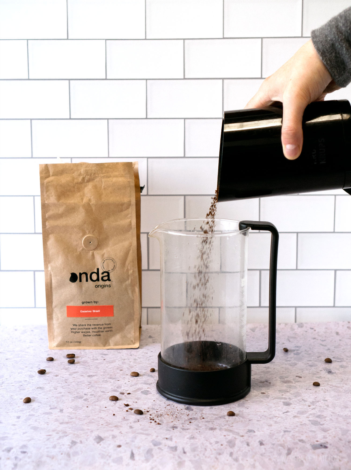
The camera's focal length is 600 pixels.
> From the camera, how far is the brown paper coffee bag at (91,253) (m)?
0.787 m
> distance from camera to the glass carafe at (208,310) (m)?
0.672 m
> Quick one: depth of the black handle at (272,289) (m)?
0.659 m
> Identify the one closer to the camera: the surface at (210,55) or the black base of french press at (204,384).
The black base of french press at (204,384)
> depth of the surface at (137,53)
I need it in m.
0.884 m
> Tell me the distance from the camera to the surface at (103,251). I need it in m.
0.788 m
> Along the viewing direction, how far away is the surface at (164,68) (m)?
0.888 m
